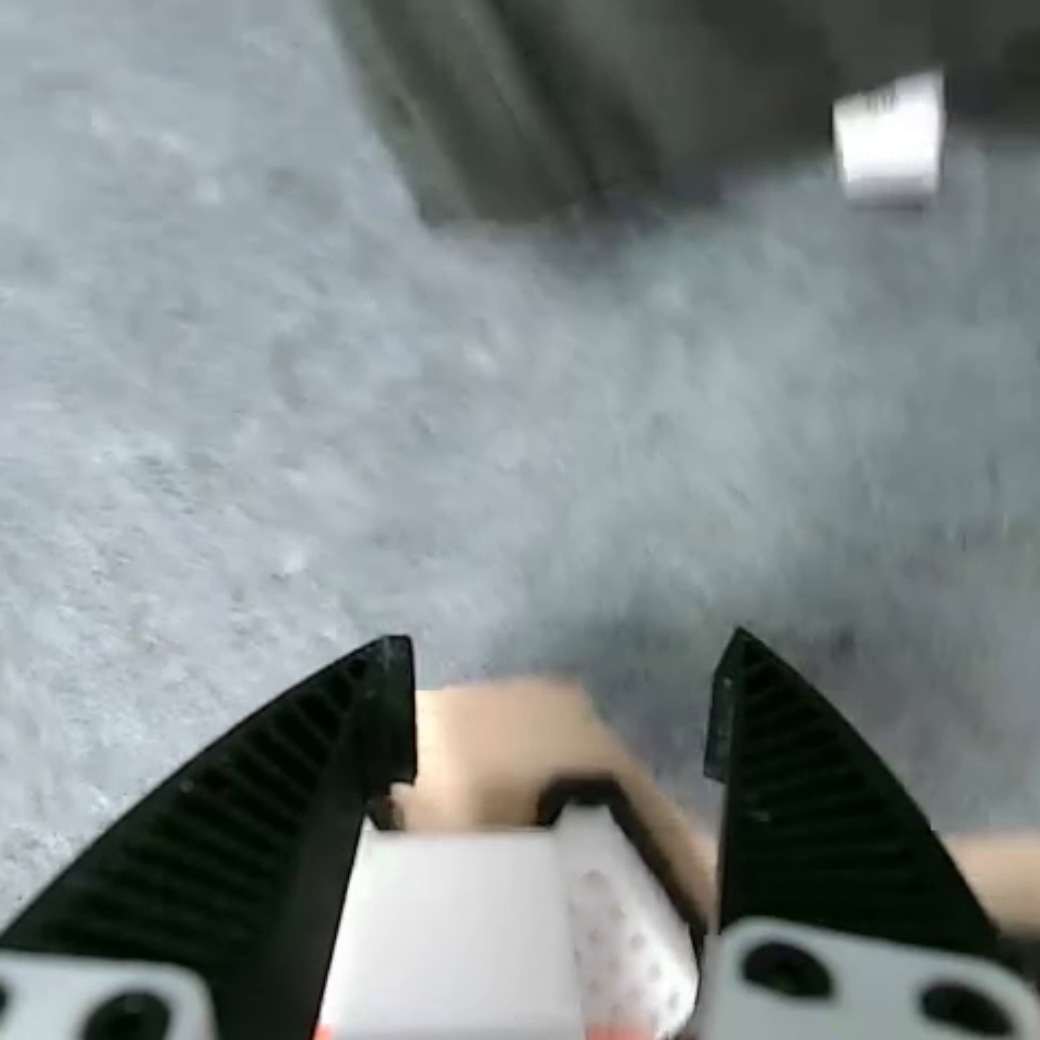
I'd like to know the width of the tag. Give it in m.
0.018
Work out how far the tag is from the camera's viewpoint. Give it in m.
0.158
